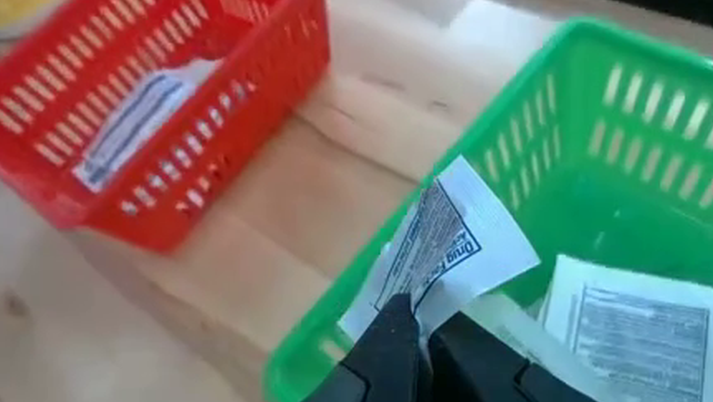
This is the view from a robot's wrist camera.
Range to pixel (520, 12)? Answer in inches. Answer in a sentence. Measured from the camera, pixel (520, 12) is 10.3 inches away.
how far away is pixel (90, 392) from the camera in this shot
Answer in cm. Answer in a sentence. From the lens, pixel (90, 392) is about 21.4 centimetres away.
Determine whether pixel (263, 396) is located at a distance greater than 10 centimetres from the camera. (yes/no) Yes.
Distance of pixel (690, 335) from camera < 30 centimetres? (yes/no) Yes.
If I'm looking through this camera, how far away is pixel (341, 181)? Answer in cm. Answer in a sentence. The z-distance from the camera to pixel (341, 181) is 23.7 centimetres.
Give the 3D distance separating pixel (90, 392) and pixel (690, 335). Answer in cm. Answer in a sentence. Pixel (690, 335) lies at a distance from pixel (90, 392) of about 21.5 centimetres.
